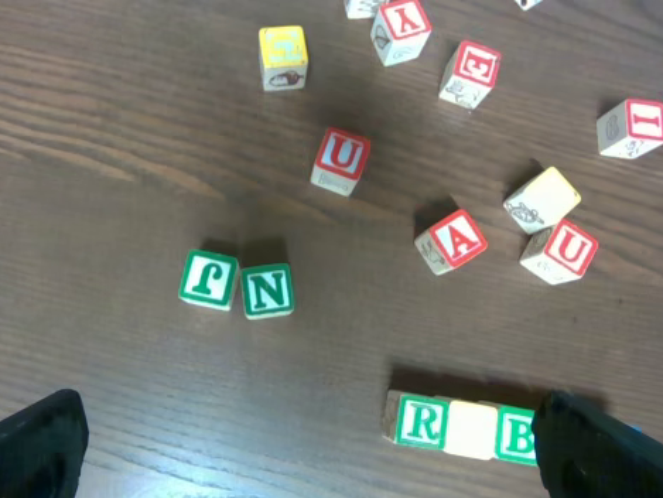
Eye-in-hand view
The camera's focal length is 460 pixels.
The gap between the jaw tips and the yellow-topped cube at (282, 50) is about 272 mm.
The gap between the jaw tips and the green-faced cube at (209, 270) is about 188 mm.
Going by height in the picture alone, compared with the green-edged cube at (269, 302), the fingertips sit lower.
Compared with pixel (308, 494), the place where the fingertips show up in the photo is higher.
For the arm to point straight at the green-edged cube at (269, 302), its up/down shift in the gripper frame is 73 mm down.
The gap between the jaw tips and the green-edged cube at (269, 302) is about 179 mm.
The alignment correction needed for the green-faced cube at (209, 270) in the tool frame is 56 mm left and 56 mm down.
